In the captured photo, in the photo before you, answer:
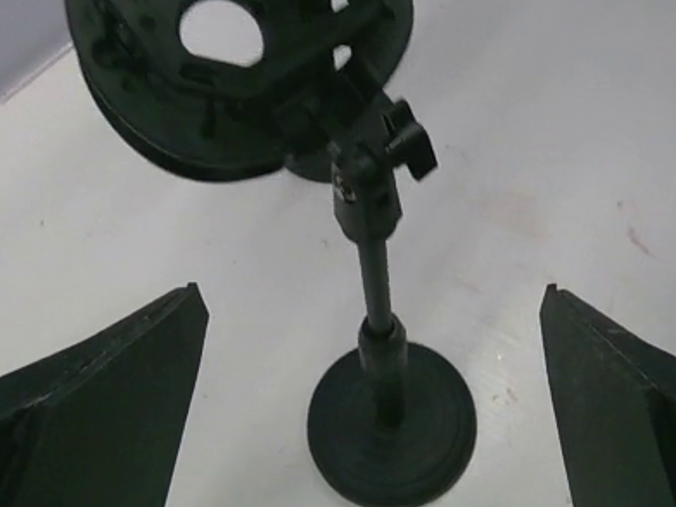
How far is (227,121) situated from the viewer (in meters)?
0.202

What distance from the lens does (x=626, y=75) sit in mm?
583

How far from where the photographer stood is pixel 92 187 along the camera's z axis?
582 millimetres

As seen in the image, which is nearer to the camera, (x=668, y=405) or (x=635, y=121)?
(x=668, y=405)

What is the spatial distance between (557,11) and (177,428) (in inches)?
24.27

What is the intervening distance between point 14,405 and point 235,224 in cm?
46.2

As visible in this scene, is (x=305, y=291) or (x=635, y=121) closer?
(x=305, y=291)

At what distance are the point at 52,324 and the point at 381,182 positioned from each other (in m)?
0.379

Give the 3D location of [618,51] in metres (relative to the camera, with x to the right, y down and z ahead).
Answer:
(0.260, -0.188, 0.599)

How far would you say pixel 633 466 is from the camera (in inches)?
3.59

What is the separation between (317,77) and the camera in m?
0.209

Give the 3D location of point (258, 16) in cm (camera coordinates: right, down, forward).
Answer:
(-2.9, -8.7, 24.7)

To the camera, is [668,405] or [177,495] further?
[177,495]

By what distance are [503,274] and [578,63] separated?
236 millimetres

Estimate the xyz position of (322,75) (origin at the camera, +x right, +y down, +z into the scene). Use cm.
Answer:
(-0.5, -5.6, 21.0)

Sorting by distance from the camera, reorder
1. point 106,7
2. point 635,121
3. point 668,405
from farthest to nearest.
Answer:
1. point 635,121
2. point 106,7
3. point 668,405

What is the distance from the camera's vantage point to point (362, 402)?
451mm

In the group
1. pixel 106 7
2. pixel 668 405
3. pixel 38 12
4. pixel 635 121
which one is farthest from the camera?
pixel 38 12

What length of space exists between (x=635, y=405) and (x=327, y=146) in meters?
0.148

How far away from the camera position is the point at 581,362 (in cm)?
11.6

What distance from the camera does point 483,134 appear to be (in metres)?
0.567

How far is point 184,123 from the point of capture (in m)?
0.199

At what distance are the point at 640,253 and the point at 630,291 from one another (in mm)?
35
